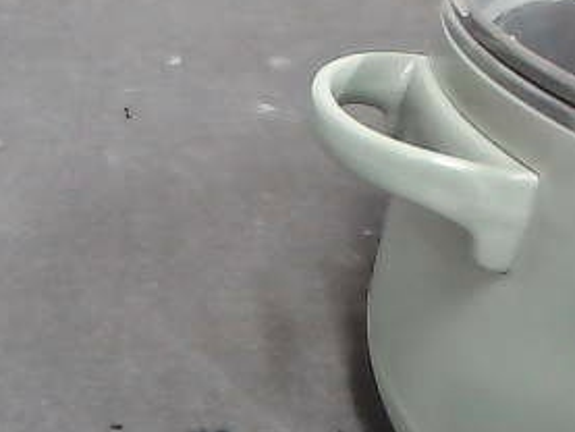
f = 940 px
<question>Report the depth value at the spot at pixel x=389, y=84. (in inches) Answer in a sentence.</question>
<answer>The distance between the lens and the spot at pixel x=389, y=84 is 10.3in.</answer>
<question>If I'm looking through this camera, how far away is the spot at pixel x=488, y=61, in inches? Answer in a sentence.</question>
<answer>The depth of the spot at pixel x=488, y=61 is 8.8in.</answer>
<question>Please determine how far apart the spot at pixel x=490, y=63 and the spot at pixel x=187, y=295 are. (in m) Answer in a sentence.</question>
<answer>distance from the spot at pixel x=490, y=63 to the spot at pixel x=187, y=295 is roughly 0.180m</answer>
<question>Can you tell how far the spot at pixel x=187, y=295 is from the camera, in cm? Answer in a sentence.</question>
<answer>The spot at pixel x=187, y=295 is at a depth of 36.7cm.</answer>
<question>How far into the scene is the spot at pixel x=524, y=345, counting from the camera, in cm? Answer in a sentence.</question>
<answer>Measured from the camera, the spot at pixel x=524, y=345 is 21.8cm away.</answer>
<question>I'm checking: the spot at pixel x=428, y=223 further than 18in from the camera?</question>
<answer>no</answer>
